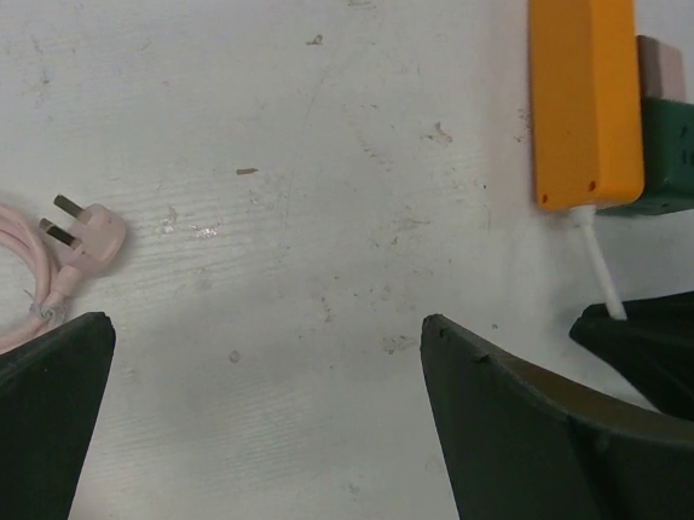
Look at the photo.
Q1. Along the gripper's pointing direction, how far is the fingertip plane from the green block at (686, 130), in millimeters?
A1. Around 159 millimeters forward.

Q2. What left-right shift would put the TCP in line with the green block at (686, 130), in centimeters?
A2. Something like 22.6 centimeters right.

